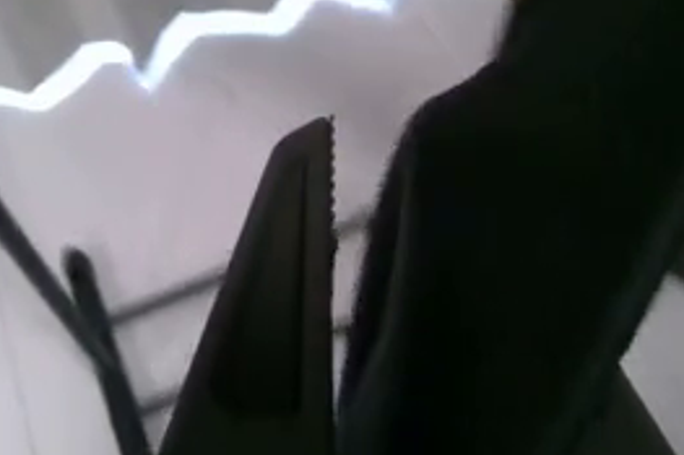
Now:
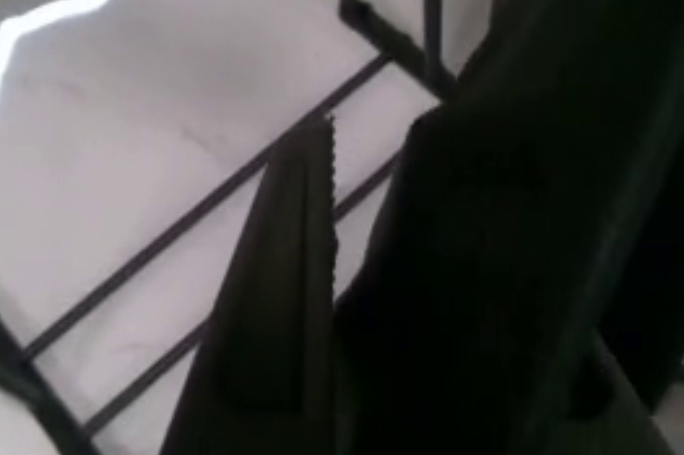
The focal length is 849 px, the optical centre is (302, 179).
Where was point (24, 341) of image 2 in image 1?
[110, 308]
